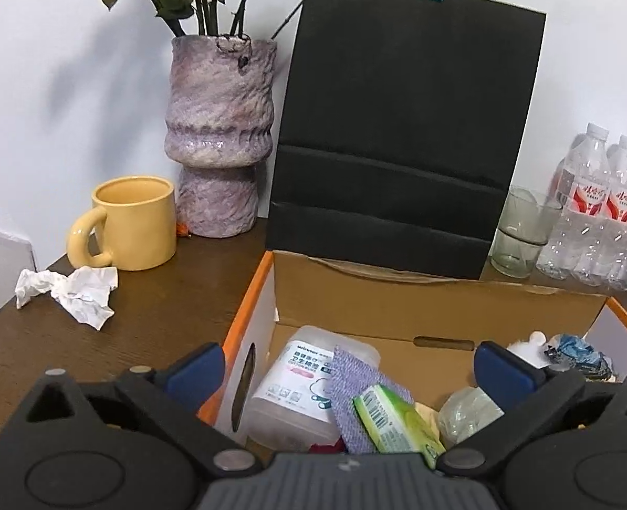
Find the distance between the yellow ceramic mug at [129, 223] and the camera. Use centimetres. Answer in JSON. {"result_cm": 37.0}
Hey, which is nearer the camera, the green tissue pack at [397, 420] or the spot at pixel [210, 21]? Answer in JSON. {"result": "green tissue pack at [397, 420]"}
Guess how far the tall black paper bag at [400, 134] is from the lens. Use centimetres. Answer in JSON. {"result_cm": 38.8}
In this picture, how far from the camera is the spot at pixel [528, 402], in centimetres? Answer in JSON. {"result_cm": 7.3}
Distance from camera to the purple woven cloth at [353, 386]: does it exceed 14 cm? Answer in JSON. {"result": true}
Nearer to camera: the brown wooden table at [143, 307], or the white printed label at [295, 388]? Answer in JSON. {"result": "white printed label"}
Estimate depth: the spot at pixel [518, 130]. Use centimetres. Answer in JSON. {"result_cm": 35.5}
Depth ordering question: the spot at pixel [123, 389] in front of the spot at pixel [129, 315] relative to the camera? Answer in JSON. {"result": true}
